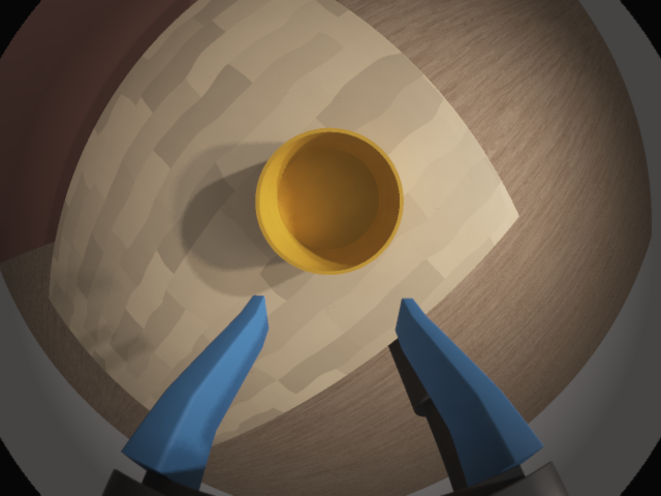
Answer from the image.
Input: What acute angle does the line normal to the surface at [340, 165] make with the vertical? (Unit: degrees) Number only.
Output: 0
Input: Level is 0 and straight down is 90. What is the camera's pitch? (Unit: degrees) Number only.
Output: 75
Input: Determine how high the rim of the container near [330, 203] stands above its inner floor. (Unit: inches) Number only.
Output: 2
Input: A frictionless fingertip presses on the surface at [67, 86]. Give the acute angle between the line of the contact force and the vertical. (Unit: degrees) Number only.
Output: 90
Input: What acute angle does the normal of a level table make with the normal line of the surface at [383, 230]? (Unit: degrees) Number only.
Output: 84
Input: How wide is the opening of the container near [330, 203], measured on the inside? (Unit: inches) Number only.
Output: 5
